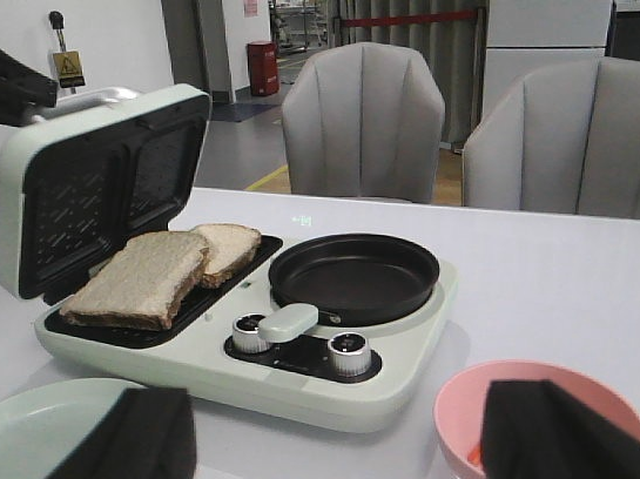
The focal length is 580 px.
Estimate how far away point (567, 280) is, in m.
0.68
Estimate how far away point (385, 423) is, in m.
0.42
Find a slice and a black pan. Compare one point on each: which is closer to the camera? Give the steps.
Slice: pixel (137, 292), depth ~ 52.5 cm
Black pan: pixel (363, 278), depth ~ 58.1 cm
Comparison: 52.5 < 58.1
Answer: slice
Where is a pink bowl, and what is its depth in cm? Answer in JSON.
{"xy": [459, 404], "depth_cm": 41.7}
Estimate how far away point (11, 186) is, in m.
0.41
